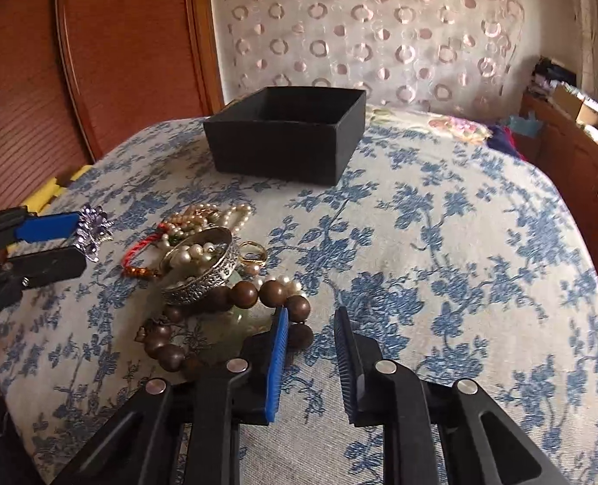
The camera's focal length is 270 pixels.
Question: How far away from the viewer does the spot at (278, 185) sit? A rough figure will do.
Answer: 23cm

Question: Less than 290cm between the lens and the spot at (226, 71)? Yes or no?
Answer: Yes

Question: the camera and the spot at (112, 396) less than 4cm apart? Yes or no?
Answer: No

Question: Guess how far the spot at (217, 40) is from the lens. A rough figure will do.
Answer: 175cm

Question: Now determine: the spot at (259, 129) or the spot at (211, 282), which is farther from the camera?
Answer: The spot at (259, 129)

